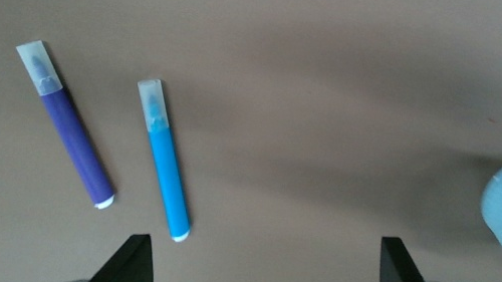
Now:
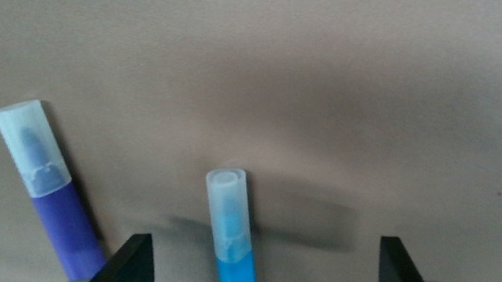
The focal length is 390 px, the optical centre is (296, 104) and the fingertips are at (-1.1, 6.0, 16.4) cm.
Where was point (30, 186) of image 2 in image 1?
[39, 89]
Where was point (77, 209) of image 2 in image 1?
[67, 105]
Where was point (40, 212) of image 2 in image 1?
[44, 103]
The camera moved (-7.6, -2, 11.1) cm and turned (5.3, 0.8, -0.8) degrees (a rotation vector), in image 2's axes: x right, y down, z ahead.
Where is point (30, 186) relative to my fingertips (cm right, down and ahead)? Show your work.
Match in image 1: (39, 89)
Lens distortion: small
Without the rotation = (39, 89) rotated by (-5.3, -0.8, 0.8) degrees = (31, 121)
Parallax in y = 121 - 186 = -65 px
Pixels from centre = 121 - 104 = 17 px
Depth = (focal length * move down - pixels from centre * move ahead) / parallax = (390 * (-2) - 17 * 11.1) / (-65) = (-780 - 188.7) / (-65) = -968.7 / (-65) = 14.9 cm
Right of the camera = (x - centre x) * depth / focal length = (30 - 296) * 14.9 / 390 = -10.2 cm
Down from the camera = (y - centre y) * depth / focal length = (186 - 104) * 14.9 / 390 = 3.1 cm
Offset = (right, down, depth) - fingertips = (-10.2, 3.1, 14.9) - (-1.1, 6.0, 16.4) = (-9.1, -2.9, -1.5) cm
Between the fingers? no
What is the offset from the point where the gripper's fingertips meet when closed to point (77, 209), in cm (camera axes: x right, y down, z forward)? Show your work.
Match in image 1: (67, 105)
Lens distortion: small
Without the rotation = (67, 105) rotated by (-5.3, -0.8, 0.8) degrees = (58, 138)
Parallax in y = 138 - 209 = -71 px
Pixels from centre = 138 - 104 = 34 px
Depth = (focal length * move down - pixels from centre * move ahead) / parallax = (390 * (-2) - 34 * 11.1) / (-71) = (-780 - 377.4) / (-71) = -1157.4 / (-71) = 16.3 cm
Right of the camera = (x - centre x) * depth / focal length = (77 - 296) * 16.3 / 390 = -9.2 cm
Down from the camera = (y - centre y) * depth / focal length = (209 - 104) * 16.3 / 390 = 4.4 cm
Offset = (right, down, depth) - fingertips = (-9.2, 4.4, 16.3) - (-1.1, 6.0, 16.4) = (-8.1, -1.6, -0.1) cm
Between the fingers? no
